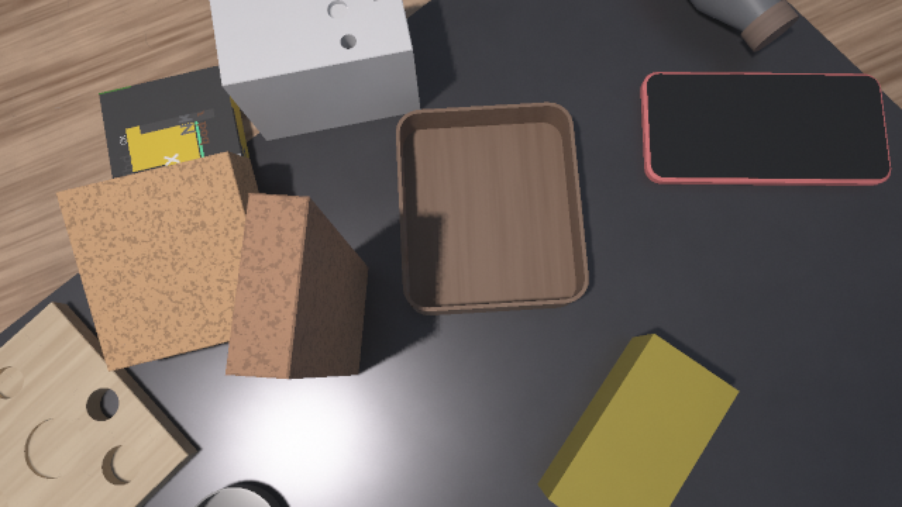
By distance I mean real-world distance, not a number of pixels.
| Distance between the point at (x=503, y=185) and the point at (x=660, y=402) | 15.6 cm |
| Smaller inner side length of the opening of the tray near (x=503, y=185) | 10.1 cm |
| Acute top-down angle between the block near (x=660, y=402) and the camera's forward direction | 36 deg |
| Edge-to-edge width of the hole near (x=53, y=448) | 3.3 cm |
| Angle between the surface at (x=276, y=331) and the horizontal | 0 deg |
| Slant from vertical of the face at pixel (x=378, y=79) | 0 deg |
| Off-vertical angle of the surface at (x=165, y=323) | 75 deg |
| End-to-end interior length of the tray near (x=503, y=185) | 11.6 cm |
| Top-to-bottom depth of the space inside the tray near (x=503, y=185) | 2.6 cm |
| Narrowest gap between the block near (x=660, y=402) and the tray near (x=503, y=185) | 4.1 cm |
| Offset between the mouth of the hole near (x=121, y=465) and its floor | 0.9 cm |
